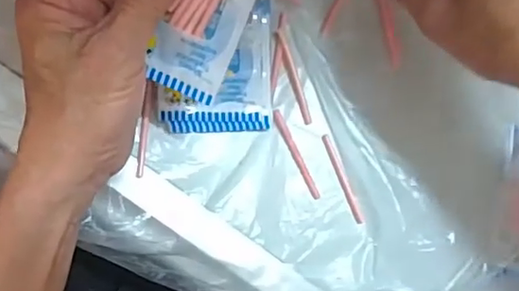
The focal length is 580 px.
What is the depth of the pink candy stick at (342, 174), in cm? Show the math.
Edge pixels: (325, 134), (361, 223)
Actual span ≈ 6.4 cm
Span in the image = √((361 - 325)² + (223 - 134)²) = 96 px
Distance = focal length × actual span / span in the image = 580 × 6.4 / 96 = 38.7 cm
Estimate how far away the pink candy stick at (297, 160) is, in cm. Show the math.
Edge pixels: (273, 110), (317, 198)
Actual span ≈ 6.5 cm
Span in the image = √((317 - 273)² + (198 - 110)²) = 98 px
Distance = focal length × actual span / span in the image = 580 × 6.5 / 98 = 38.5 cm
